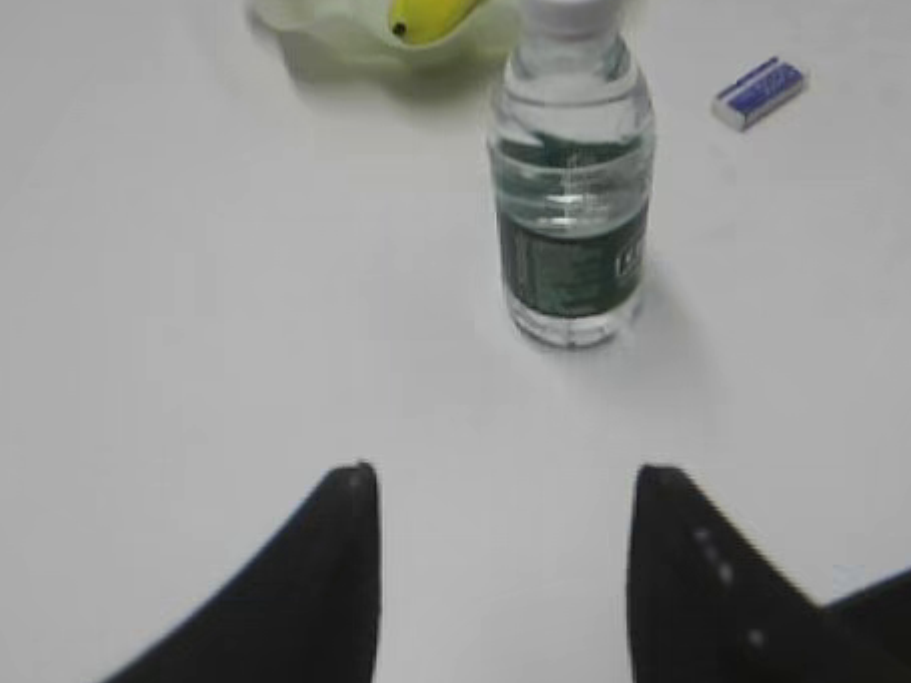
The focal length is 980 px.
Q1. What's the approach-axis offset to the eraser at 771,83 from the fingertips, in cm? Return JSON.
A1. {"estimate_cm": 38}

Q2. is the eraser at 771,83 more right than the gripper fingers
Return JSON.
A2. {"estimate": true}

